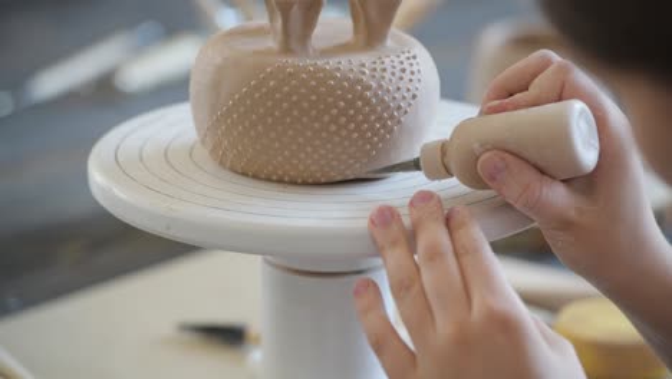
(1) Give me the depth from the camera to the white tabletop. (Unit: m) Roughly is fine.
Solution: roughly 0.86 m
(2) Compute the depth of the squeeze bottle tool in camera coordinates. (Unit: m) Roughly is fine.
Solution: roughly 0.82 m
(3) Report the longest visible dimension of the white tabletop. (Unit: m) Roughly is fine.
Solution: roughly 0.25 m
